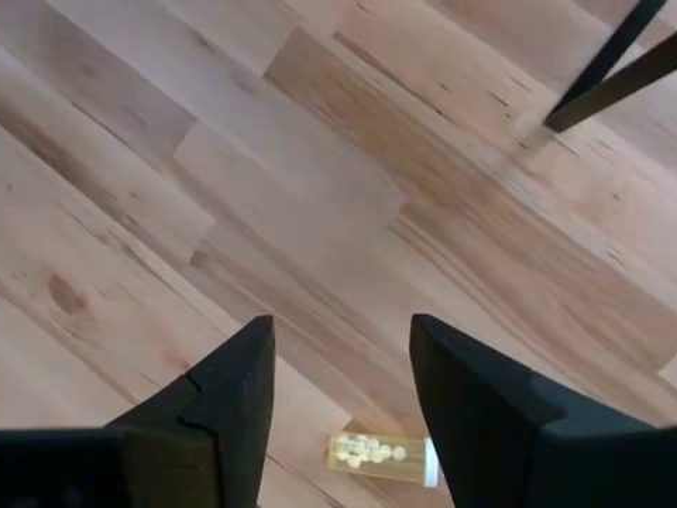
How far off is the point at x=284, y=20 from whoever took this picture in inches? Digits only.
10.9
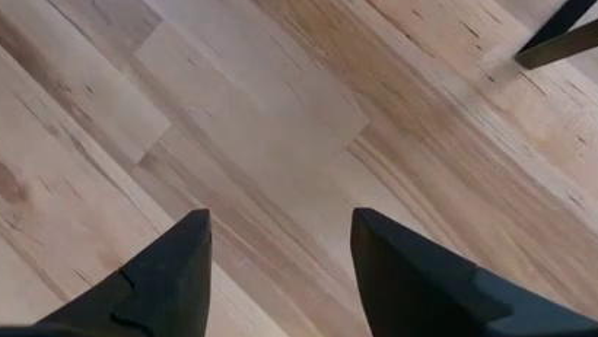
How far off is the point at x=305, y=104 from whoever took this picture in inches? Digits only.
11.2
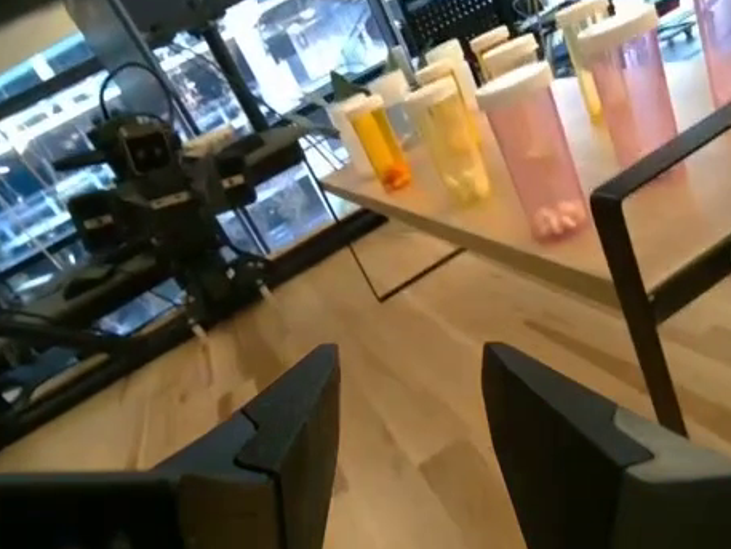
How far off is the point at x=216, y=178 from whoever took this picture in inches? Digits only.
22.8
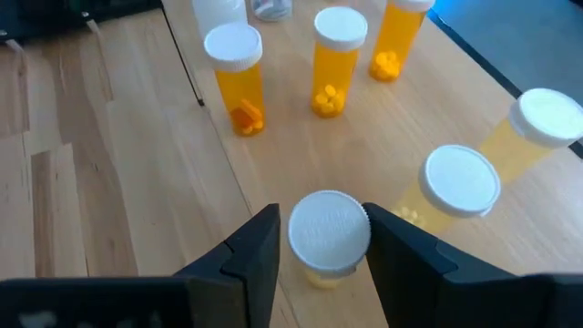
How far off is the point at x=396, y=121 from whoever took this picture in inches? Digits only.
7.5
